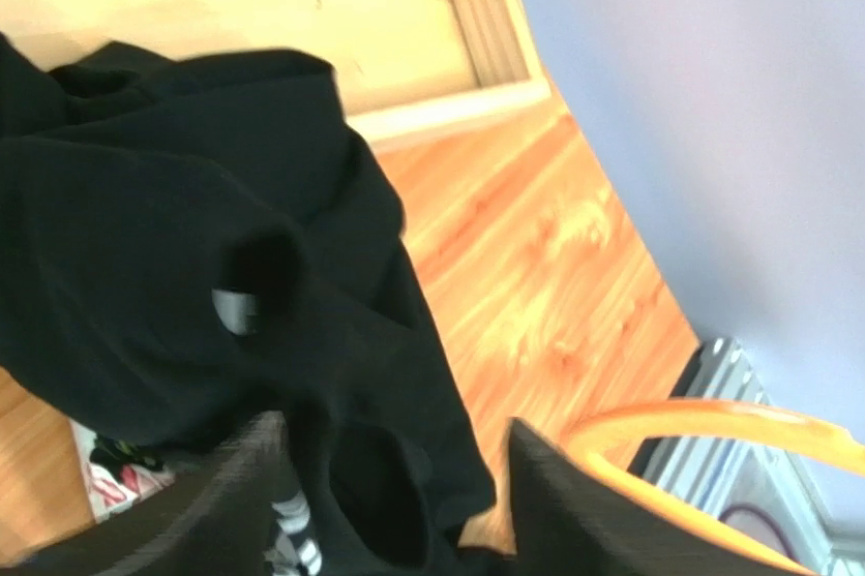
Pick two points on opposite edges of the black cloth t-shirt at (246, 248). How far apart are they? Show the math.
True size ≈ 17.7 cm
Edge pixels: (111, 437), (343, 116)
Size in pixels = √((343 - 111)² + (437 - 116)²) = 396 px
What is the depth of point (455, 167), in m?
0.490
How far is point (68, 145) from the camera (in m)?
0.228
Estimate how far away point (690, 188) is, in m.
0.604
